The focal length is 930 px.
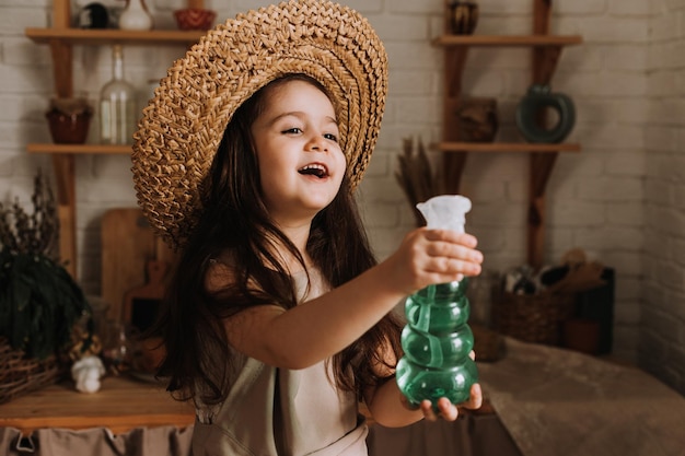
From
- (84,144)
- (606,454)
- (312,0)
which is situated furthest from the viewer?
(84,144)

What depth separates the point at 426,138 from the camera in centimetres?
268

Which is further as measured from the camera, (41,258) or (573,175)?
(573,175)

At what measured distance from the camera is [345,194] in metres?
1.46

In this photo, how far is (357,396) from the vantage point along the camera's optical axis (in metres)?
1.38

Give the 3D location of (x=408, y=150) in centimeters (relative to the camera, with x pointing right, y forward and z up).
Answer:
(18, 255, 21)

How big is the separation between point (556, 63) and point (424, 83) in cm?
37

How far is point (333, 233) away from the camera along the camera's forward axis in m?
1.45

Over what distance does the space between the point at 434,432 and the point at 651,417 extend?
1.55 ft

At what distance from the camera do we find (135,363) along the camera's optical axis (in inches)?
92.4

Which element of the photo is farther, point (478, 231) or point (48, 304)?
point (478, 231)

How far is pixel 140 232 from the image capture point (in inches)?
103

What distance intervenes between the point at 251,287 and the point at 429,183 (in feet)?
4.60

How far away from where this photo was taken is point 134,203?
2.65 m

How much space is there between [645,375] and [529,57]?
96cm

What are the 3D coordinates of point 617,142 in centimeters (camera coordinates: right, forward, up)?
(80, 271, 25)

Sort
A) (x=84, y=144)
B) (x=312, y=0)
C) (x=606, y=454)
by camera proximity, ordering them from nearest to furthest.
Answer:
(x=312, y=0) < (x=606, y=454) < (x=84, y=144)

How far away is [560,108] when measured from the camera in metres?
2.52

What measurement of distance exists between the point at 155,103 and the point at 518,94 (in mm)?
1630

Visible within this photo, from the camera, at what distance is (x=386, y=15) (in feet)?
8.59

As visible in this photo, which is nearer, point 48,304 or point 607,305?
point 48,304

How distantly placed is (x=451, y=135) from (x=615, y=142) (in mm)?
486

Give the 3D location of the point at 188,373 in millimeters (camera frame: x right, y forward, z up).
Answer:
(-215, 1299, -204)
